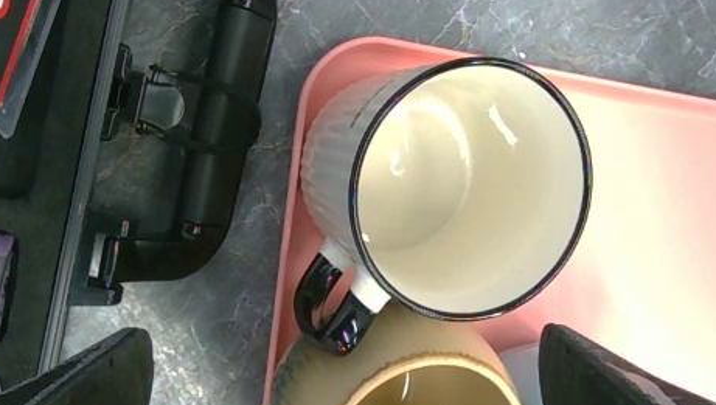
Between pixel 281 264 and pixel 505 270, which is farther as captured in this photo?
pixel 281 264

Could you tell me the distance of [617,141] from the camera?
13.78 inches

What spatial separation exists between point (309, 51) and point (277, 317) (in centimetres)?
11.9

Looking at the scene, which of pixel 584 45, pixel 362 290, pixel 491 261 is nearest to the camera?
pixel 362 290

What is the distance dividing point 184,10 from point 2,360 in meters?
0.155

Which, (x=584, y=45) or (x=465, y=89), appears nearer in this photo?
(x=465, y=89)

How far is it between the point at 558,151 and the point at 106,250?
16.9 centimetres

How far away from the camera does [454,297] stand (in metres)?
0.244

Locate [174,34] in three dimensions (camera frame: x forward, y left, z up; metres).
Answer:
(0.285, 0.076, 0.069)

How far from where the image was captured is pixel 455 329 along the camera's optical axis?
0.259 m

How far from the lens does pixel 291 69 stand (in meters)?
0.301

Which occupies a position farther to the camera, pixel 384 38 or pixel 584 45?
pixel 584 45

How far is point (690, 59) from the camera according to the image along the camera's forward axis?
35.9 cm

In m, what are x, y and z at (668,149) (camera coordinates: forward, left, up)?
(0.359, -0.164, 0.028)

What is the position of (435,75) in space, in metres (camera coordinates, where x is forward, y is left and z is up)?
(0.218, -0.025, 0.040)

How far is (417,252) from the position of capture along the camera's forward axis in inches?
12.00

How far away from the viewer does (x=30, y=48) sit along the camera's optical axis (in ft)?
0.748

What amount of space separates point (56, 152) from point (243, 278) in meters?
0.105

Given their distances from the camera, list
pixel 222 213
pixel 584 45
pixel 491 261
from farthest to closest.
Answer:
pixel 584 45, pixel 222 213, pixel 491 261

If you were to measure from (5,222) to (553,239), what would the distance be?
19.3cm

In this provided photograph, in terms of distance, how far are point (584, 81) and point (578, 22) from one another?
0.031m

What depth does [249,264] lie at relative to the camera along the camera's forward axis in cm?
30.8

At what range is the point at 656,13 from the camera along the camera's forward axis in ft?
1.147
